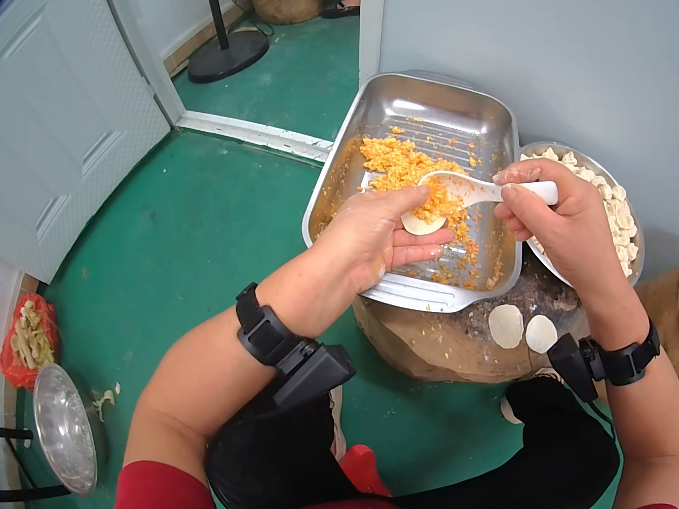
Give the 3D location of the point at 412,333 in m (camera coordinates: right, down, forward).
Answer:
(0.083, 0.090, 0.341)

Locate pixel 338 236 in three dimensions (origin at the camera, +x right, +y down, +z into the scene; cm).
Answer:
(-0.1, -1.3, 23.1)

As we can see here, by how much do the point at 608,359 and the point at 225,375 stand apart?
305mm

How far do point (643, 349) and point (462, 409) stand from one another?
57.6 cm

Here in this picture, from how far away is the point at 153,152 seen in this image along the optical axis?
1051 mm

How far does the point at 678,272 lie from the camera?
12.36 inches

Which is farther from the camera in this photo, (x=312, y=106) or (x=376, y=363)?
(x=312, y=106)

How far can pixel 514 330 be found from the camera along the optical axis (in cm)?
32.8

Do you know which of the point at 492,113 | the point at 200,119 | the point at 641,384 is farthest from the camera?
the point at 200,119

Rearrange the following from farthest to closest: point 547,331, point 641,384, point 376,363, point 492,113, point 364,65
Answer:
point 376,363, point 364,65, point 492,113, point 547,331, point 641,384

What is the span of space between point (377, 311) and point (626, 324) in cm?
26.3

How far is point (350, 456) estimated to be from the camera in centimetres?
58.4

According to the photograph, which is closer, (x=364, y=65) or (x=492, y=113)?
(x=492, y=113)

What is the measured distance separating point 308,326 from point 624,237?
478mm

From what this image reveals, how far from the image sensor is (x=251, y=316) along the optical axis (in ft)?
0.73

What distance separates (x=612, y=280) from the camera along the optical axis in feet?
0.51

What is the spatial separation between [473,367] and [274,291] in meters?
0.24

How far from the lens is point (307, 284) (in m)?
0.22

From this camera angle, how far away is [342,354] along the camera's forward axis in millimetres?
233

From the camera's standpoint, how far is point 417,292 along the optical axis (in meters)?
0.29

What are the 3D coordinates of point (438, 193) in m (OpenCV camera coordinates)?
(0.093, -0.059, 0.282)

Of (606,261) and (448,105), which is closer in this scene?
(606,261)

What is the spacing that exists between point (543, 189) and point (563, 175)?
0.02 meters
